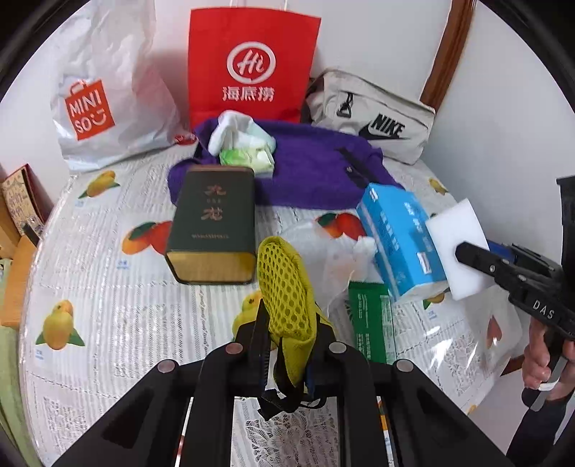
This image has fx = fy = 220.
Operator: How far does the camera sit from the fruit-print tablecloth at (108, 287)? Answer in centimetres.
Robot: The fruit-print tablecloth at (108, 287) sits about 18.6 cm away.
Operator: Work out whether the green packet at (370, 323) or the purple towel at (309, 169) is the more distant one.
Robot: It would be the purple towel.
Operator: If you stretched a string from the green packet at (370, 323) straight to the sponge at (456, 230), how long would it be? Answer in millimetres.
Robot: Roughly 131 mm.
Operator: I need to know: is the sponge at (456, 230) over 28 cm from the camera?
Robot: no
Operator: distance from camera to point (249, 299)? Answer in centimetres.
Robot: Approximately 21.6 cm.
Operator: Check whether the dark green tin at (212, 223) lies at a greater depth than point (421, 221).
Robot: no
